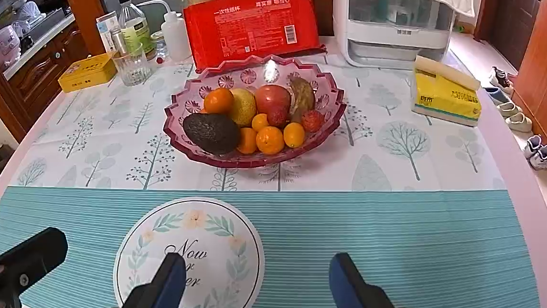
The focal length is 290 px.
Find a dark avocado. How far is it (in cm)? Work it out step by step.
Position in the image: (212, 131)
Edge pixels: (184, 132), (239, 135)
Size in pixels = √((239 - 184)² + (135 - 132)²) = 55 px
Actual size ≈ 7.6 cm
Depth = focal length × actual size / size in pixels = 290 × 7.6 / 55 = 40.1 cm
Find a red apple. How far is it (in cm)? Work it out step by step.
Position in the image: (270, 97)
Edge pixels: (255, 99), (290, 99)
Size in pixels = 290 - 255 = 35 px
Actual size ≈ 5.4 cm
Depth = focal length × actual size / size in pixels = 290 × 5.4 / 35 = 44.7 cm
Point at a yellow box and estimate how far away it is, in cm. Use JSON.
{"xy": [92, 71], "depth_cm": 65.3}
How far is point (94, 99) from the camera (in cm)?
63.4
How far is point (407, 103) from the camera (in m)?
0.489
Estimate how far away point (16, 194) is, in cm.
46.8
